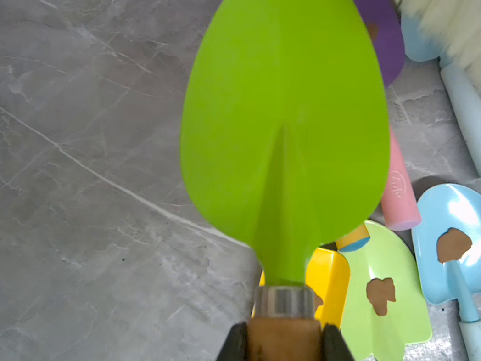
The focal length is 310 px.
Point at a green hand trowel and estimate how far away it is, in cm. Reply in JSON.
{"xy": [285, 95], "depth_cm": 10.1}
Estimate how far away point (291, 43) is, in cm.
10.1
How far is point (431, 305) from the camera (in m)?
0.250
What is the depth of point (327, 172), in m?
0.102
